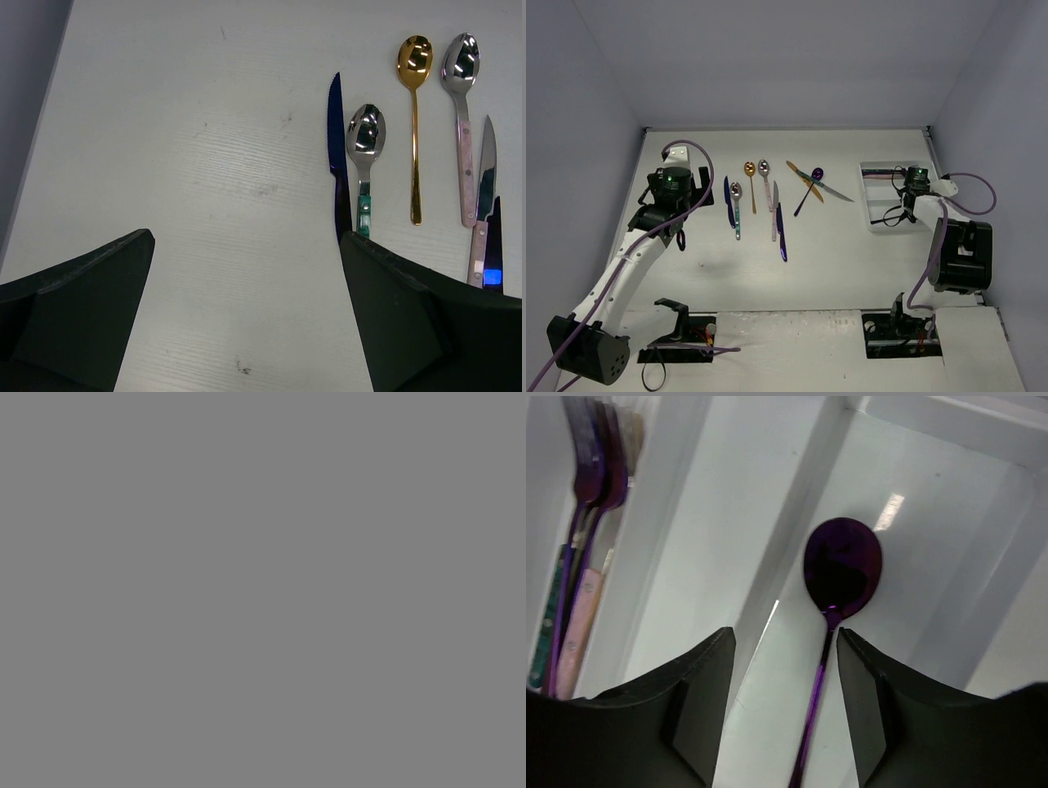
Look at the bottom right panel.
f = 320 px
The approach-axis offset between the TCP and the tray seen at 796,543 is 53 millimeters.
